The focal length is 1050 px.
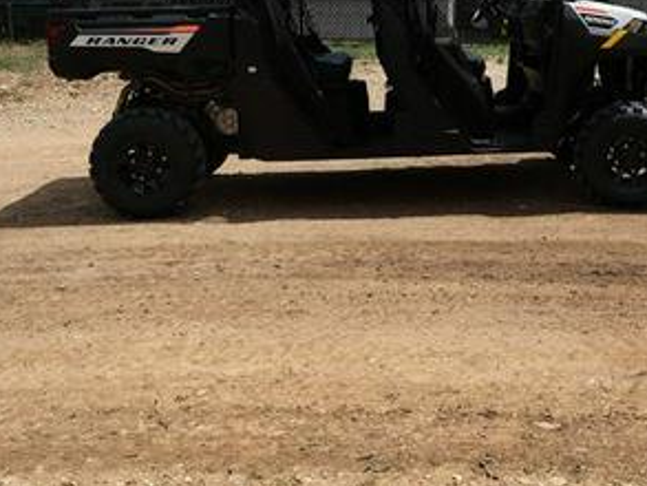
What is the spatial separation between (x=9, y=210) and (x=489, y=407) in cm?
427

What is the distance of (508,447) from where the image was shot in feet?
12.4

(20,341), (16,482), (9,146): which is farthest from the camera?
(9,146)

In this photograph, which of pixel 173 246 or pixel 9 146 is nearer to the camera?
pixel 173 246

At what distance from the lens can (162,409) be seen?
4132mm

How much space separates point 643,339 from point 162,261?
2.67 metres

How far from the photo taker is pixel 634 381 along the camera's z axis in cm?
427

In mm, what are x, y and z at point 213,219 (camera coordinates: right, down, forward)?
(-704, -151, 6861)

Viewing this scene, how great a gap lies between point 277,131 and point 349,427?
11.0 ft

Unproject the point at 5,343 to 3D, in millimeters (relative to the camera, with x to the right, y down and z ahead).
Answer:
(-1413, 446, 4856)

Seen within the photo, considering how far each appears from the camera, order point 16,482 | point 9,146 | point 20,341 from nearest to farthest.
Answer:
point 16,482
point 20,341
point 9,146

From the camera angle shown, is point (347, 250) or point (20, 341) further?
point (347, 250)

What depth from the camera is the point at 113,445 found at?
3885 mm

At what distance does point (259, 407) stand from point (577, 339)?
152cm

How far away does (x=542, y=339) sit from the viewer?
15.5 ft

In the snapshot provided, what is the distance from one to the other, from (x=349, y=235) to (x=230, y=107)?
1.34 meters

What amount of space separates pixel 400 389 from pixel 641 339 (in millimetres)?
1226

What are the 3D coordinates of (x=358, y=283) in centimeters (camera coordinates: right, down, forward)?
(19, 21, 551)

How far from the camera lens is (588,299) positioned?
5.21 metres

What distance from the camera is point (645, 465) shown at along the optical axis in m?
3.63

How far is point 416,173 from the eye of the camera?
26.7ft

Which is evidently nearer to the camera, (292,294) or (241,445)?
(241,445)

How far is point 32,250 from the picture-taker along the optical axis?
6.25 meters
